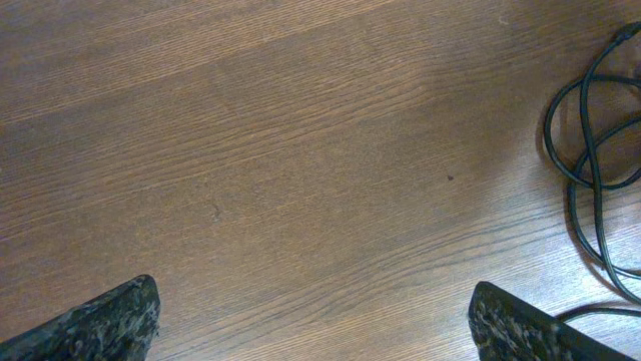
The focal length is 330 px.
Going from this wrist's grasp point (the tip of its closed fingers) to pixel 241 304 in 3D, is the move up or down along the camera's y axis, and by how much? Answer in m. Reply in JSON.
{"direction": "down", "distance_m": 0.086}

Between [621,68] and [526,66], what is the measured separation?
9.7 centimetres

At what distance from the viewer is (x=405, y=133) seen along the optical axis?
32.2 cm

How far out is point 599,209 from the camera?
308 millimetres

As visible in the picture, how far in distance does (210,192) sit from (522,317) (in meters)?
0.288

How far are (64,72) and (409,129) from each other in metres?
0.345

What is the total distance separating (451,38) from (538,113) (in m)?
0.116

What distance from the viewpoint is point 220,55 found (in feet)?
1.052

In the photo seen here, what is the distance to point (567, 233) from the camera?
322 mm

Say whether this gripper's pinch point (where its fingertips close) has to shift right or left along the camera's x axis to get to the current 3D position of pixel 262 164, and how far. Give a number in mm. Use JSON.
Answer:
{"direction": "left", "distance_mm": 56}

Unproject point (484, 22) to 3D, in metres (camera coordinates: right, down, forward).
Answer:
(0.165, -0.160, 0.326)

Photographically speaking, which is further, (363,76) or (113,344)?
(363,76)

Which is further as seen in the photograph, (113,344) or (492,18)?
(492,18)

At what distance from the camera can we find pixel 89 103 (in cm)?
31.8

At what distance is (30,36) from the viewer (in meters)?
0.318

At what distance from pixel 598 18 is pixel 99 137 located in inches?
20.24

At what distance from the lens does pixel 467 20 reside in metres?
0.325

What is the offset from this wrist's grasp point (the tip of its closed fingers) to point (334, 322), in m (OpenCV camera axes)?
(0.013, 0.104, 0.221)

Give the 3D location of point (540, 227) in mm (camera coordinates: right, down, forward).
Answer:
(218, 46, 321)

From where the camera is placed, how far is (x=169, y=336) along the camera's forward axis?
1.027ft

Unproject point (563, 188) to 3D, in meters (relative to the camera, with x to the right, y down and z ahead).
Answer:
(0.243, 0.007, 0.323)

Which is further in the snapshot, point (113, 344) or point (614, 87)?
point (614, 87)

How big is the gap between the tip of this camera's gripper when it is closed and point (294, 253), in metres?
0.226

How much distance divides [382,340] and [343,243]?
102 millimetres

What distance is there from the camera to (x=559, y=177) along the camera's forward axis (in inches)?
12.71
